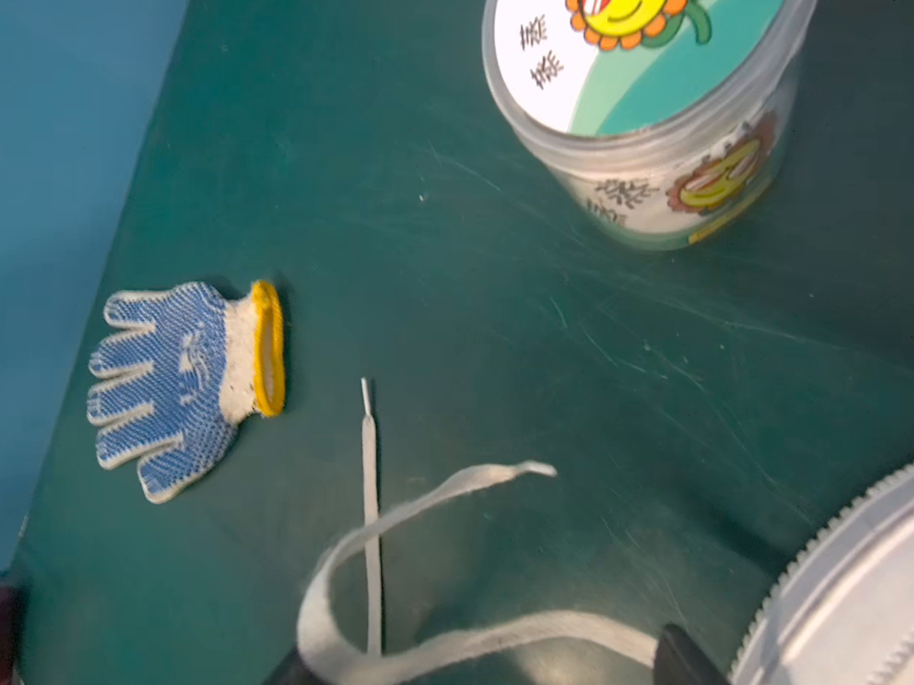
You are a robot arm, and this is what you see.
**Question:** Would the gripper fingertips be able to reach the jar by moving at most 10 inches in a straight line? True or false?
**Answer:** True.

**Question:** From the gripper, is the glove toward the left or right edge of the image?
**Answer:** left

**Question:** Which way, closer to the camera or farther from it, must the glove be carried to arrive at the jar?
**Answer:** closer

